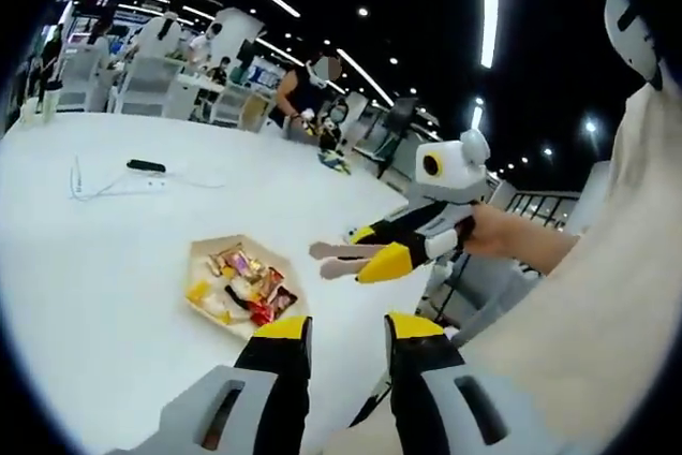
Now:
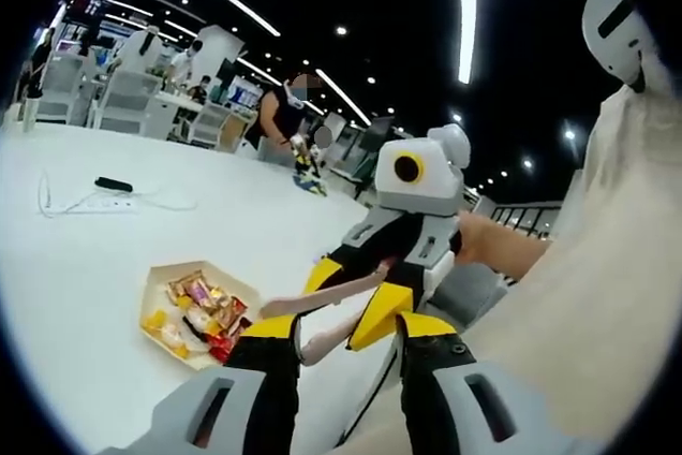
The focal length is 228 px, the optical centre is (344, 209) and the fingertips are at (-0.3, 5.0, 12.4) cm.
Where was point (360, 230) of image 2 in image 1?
[398, 211]
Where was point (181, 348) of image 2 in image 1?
[225, 315]
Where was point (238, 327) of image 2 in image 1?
[276, 296]
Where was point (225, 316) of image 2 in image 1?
[264, 285]
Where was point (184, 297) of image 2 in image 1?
[227, 268]
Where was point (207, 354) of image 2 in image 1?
[249, 321]
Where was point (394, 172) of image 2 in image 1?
[423, 167]
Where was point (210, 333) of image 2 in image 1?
[252, 300]
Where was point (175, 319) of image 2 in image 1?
[217, 289]
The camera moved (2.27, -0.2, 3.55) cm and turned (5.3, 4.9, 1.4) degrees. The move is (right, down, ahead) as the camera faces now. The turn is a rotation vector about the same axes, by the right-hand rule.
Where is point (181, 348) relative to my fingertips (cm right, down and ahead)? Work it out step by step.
Match in image 1: (225, 315)
Lens distortion: too large to triangulate
Depth by eye: about 18.5 cm
Right of the camera: about -19.9 cm
Down from the camera: about 16.9 cm
From the fingertips = (right, down, depth) - fingertips = (-19.9, 16.9, 18.5) - (-0.3, 5.0, 12.4) = (-19.6, 11.9, 6.1) cm
Between the fingers? no
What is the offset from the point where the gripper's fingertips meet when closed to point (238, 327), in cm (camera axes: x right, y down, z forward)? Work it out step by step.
Match in image 1: (276, 296)
Lens distortion: too large to triangulate
Depth by eye: about 28.1 cm
Right of the camera: about -15.9 cm
Down from the camera: about 17.6 cm
From the fingertips = (right, down, depth) - fingertips = (-15.9, 17.6, 28.1) - (-0.3, 5.0, 12.4) = (-15.6, 12.6, 15.7) cm
Between the fingers? no
